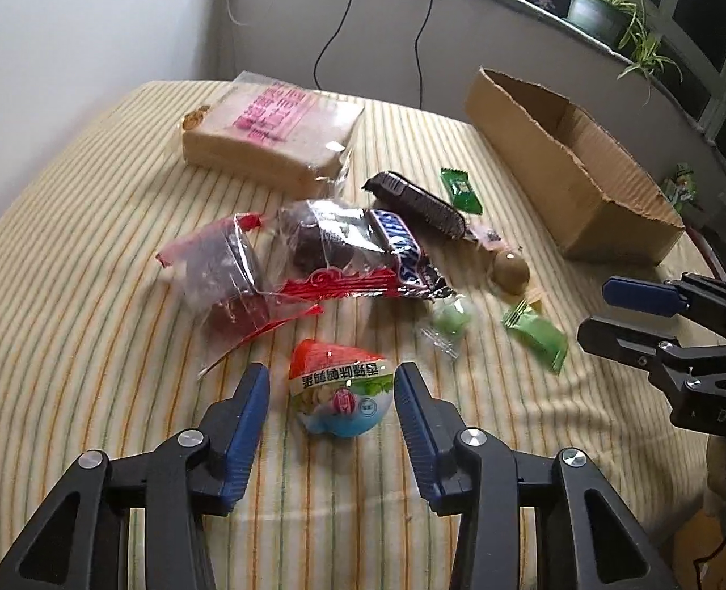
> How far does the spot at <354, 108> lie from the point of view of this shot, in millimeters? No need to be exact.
228 millimetres
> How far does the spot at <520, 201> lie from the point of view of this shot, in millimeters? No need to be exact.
276 millimetres
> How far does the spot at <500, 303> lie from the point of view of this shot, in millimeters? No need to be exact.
195 millimetres
